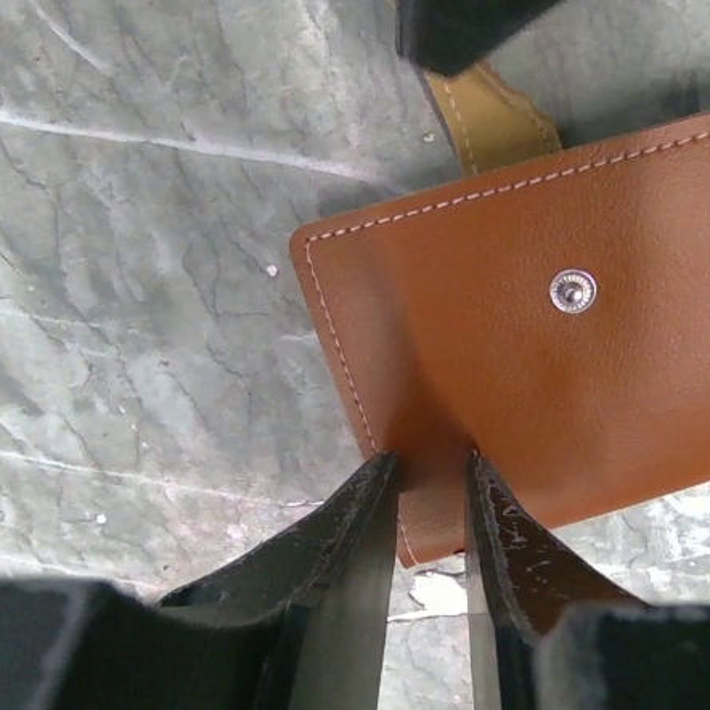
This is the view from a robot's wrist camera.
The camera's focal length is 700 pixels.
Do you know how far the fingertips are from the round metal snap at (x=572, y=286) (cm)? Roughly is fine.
5
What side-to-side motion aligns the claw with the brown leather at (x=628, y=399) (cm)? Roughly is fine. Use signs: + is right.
4
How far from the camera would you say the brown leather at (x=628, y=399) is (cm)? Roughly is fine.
14
